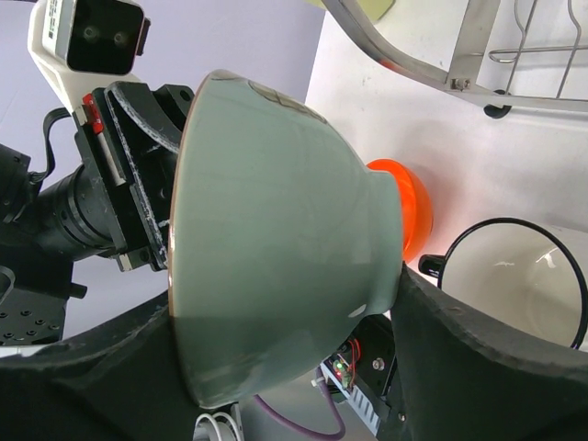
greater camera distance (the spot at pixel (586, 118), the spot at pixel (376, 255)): The spot at pixel (586, 118).
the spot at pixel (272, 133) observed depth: 11.0 cm.
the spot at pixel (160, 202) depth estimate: 20.8 cm.
